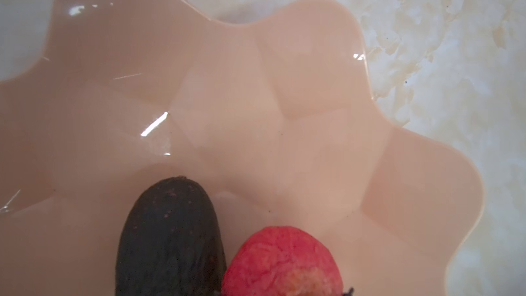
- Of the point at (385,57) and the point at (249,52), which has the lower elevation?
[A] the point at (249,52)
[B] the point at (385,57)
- [B] the point at (385,57)
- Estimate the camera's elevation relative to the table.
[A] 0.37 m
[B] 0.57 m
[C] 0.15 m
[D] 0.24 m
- [C] 0.15 m
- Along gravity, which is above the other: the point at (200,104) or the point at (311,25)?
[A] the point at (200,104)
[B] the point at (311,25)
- [B] the point at (311,25)
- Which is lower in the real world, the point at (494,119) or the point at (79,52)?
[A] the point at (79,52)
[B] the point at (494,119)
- [B] the point at (494,119)
